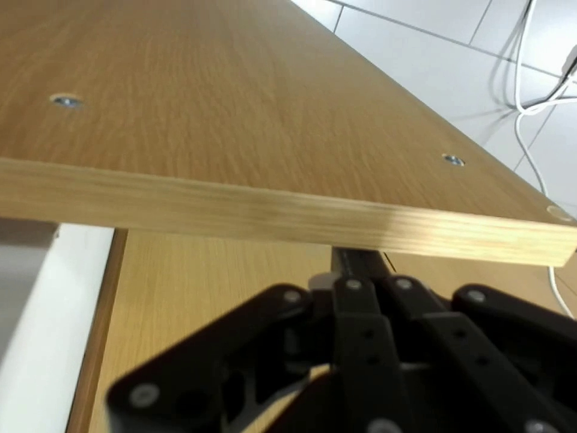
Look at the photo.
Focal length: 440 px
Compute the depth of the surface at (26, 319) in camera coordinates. The depth is 0.150 m.
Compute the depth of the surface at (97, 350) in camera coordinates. The depth is 0.490 m.
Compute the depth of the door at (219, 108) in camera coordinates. The depth is 0.173 m.
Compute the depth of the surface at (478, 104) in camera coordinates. The depth is 1.071 m.
